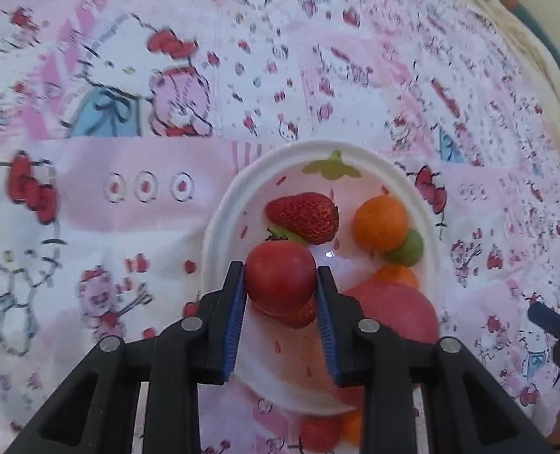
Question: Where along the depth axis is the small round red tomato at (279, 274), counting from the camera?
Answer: Estimated at 4.2 inches.

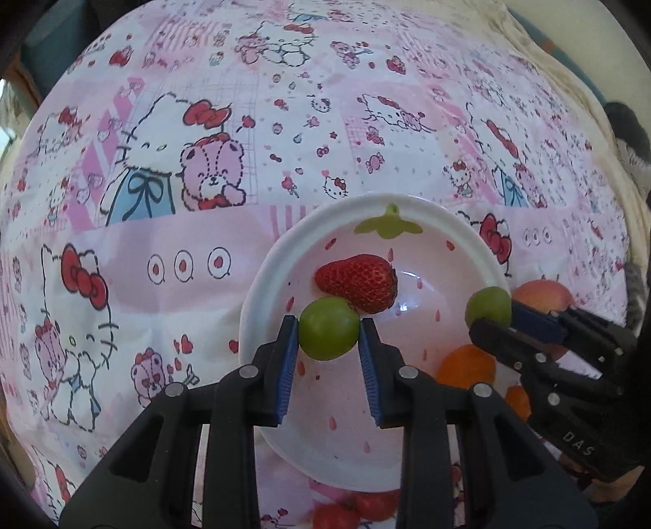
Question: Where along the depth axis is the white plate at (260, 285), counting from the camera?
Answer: Estimated at 5.0 inches.

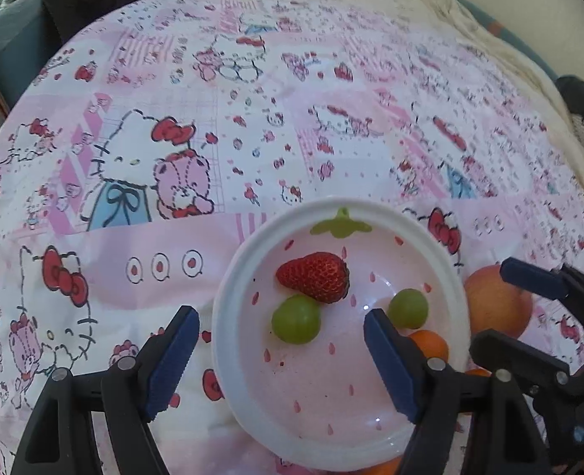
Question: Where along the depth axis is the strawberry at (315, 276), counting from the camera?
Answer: Estimated at 6.5 inches.

